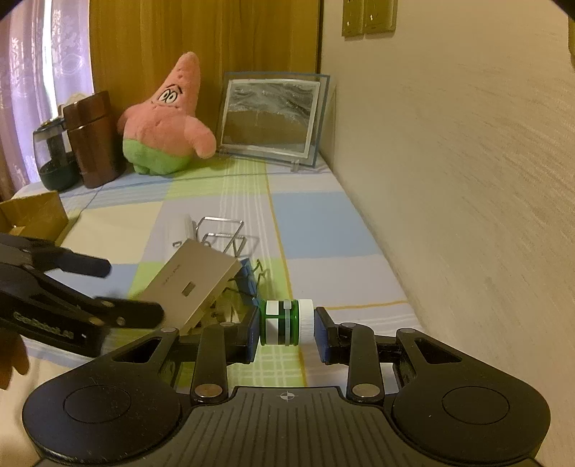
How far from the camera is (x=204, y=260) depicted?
0.23m

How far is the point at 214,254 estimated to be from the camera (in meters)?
0.23

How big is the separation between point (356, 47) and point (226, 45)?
0.28 metres

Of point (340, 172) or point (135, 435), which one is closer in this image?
point (135, 435)

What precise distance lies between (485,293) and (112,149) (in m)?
0.62

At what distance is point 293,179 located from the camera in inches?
17.40

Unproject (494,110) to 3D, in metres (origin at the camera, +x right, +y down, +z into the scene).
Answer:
(0.136, -0.091, 0.119)

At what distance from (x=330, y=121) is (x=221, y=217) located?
0.28 metres

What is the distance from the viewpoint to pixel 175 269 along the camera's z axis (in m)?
0.24

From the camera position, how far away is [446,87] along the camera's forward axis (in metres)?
0.16

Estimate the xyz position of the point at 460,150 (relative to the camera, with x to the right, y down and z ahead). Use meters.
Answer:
(0.132, -0.075, 0.164)

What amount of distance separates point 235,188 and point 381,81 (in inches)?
10.59

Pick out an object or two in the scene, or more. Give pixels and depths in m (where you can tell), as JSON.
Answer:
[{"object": "brown canister", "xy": [93, 138], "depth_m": 0.400}, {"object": "pink star plush", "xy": [164, 122], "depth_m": 0.396}, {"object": "wall", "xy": [449, 180], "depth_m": 0.183}, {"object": "cardboard box", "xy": [34, 214]}, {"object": "dark glass jar", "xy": [54, 162]}]

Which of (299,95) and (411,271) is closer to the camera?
(411,271)

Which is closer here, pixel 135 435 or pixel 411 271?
pixel 135 435

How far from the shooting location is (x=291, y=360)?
0.671ft

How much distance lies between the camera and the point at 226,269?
211 mm

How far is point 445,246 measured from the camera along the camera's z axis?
0.20m
